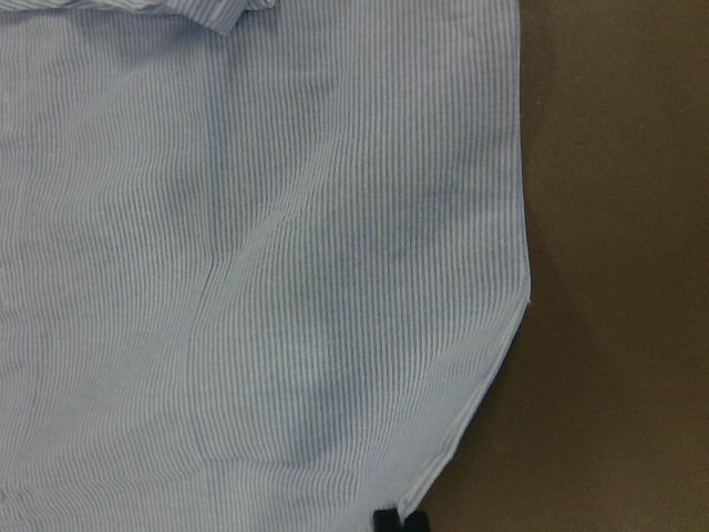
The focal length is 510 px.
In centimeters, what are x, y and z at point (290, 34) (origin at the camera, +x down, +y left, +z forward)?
(-10.6, 3.0, 23.6)

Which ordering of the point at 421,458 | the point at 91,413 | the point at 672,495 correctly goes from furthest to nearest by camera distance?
the point at 91,413
the point at 672,495
the point at 421,458

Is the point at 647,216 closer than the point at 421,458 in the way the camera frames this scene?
No

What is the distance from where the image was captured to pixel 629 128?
0.695ft

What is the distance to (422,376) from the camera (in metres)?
0.22

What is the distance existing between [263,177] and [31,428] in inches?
6.63

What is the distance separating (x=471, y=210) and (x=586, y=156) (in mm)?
52

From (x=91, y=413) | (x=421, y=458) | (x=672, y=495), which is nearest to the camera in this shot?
(x=421, y=458)

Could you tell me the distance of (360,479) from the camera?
22.5 cm

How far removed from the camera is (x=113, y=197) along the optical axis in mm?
249

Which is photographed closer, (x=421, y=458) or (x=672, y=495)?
(x=421, y=458)

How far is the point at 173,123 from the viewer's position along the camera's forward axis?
0.25 m

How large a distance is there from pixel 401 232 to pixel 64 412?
0.18 m

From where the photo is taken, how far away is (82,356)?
0.25 m

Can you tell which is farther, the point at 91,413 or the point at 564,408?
the point at 91,413

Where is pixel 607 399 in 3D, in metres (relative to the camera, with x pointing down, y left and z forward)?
(0.056, -0.104, 0.212)

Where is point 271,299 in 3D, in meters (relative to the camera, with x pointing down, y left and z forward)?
(0.015, 0.036, 0.221)

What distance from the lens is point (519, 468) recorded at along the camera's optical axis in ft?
0.72

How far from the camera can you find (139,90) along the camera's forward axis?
25.3cm

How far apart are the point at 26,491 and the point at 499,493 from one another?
0.739ft

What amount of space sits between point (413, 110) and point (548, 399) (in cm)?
13.6

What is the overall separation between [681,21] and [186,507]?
0.30m

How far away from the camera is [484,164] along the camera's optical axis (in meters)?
0.22
